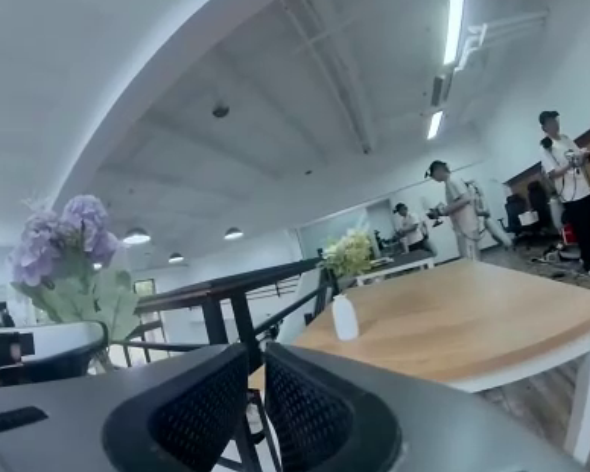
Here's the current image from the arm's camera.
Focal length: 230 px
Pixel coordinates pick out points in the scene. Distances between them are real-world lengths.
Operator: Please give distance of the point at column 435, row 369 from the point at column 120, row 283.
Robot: 51.5 cm
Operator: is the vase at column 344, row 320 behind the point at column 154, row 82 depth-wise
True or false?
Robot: false
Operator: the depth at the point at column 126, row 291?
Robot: 19.2 cm
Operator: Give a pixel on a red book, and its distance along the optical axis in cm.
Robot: I can't answer that: there isn't a red book in the photo.
